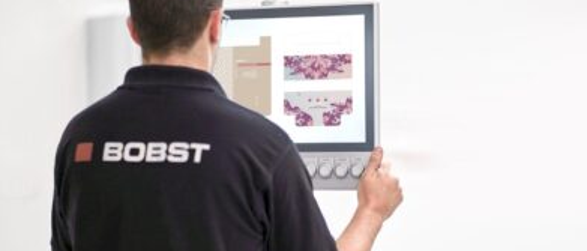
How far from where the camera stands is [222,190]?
1100 mm

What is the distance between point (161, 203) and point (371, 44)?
26.8 inches

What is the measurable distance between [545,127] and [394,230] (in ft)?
1.84

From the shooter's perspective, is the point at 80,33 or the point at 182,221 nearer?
the point at 182,221

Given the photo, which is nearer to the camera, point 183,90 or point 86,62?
point 183,90

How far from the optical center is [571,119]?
2.71 metres

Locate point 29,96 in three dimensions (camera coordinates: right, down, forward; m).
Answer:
(-0.78, -0.08, 2.69)

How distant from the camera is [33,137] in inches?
106

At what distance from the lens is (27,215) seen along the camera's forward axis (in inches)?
106

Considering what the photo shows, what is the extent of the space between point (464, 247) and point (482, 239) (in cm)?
6

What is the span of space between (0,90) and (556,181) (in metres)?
1.69

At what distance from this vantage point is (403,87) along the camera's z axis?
2.68 metres

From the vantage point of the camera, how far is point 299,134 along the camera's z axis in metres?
1.70

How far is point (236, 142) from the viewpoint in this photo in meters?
1.11

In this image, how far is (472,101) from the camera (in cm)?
270

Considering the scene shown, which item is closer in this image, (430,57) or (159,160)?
(159,160)

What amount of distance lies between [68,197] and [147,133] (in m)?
0.16

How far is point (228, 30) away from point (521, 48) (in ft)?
4.19

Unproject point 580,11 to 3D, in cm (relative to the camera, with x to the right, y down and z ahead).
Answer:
(88, -35, 271)

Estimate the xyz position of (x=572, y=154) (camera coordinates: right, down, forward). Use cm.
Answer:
(86, 9, 271)

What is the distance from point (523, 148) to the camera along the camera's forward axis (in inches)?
107
